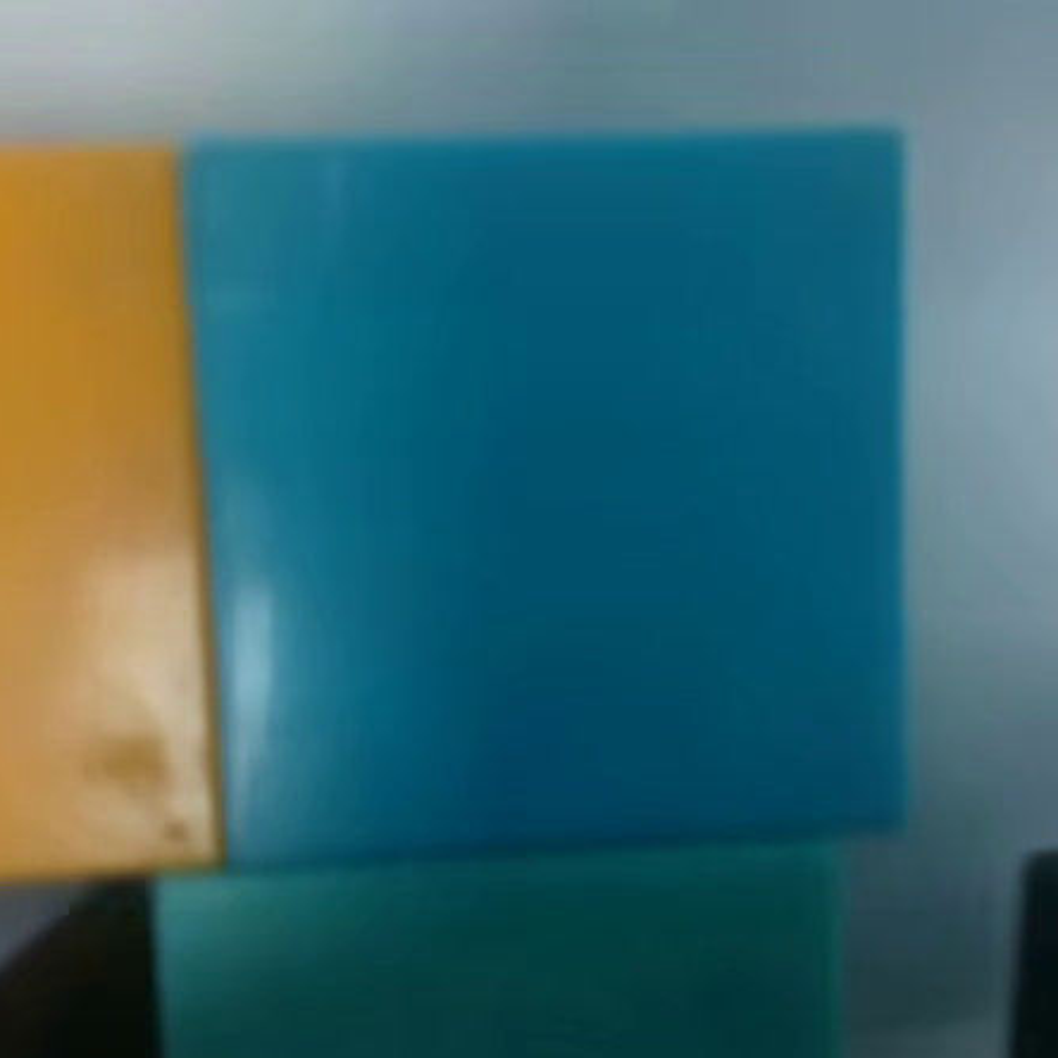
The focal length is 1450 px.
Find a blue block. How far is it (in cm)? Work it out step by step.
Position in the image: (551, 403)
Edges: (542, 140), (552, 846)
Span in pixels = sqrt((552 - 542)^2 + (846 - 140)^2) = 706 px
Physical span: about 4.0 cm
Distance from the camera = focal length * physical span / span in pixels = 1450 * 4.0 / 706 = 8.2 cm
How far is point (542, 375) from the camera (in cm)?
8.2
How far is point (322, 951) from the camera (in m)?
0.085
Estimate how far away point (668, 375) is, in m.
0.083
